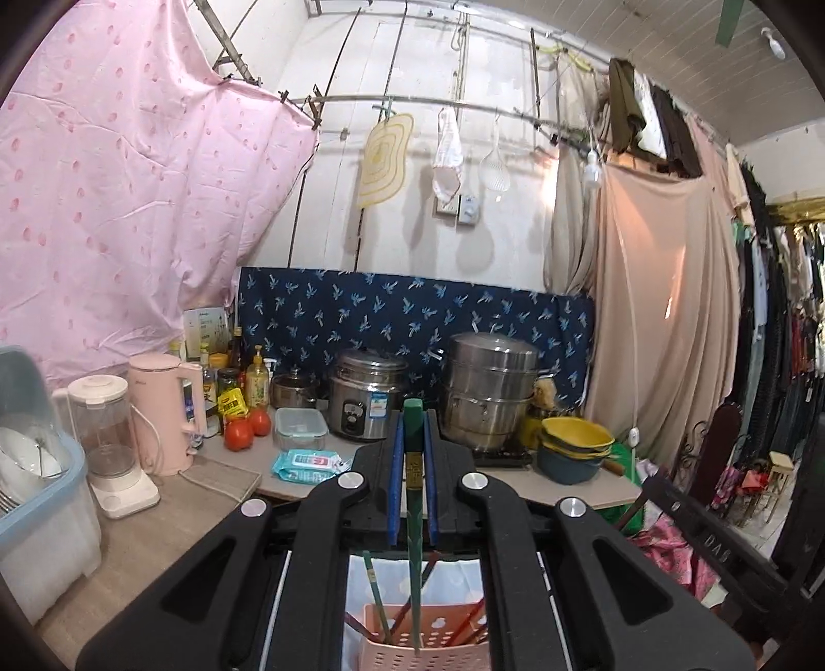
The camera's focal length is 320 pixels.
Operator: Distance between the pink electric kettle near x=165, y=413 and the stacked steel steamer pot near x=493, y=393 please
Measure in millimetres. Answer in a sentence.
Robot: distance from the pink electric kettle near x=165, y=413 to the stacked steel steamer pot near x=493, y=393 is roughly 801 mm
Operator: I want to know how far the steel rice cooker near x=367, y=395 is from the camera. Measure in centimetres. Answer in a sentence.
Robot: The depth of the steel rice cooker near x=367, y=395 is 89.8 cm.
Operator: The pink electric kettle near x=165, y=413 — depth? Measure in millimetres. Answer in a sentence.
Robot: The camera is separated from the pink electric kettle near x=165, y=413 by 486 mm.
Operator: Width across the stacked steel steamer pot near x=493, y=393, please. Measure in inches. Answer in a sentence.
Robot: The stacked steel steamer pot near x=493, y=393 is roughly 9.7 in across.
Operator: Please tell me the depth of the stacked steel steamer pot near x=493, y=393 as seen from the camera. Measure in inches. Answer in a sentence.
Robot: Relative to the camera, the stacked steel steamer pot near x=493, y=393 sits at a depth of 32.9 in.
